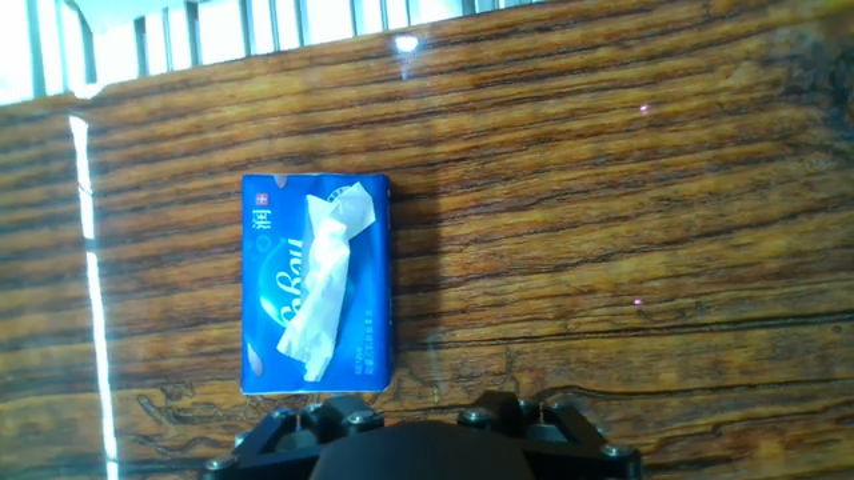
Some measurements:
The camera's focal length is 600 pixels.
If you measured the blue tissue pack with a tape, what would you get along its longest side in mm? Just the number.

139

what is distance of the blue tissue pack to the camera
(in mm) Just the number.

382

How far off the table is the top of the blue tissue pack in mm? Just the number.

53

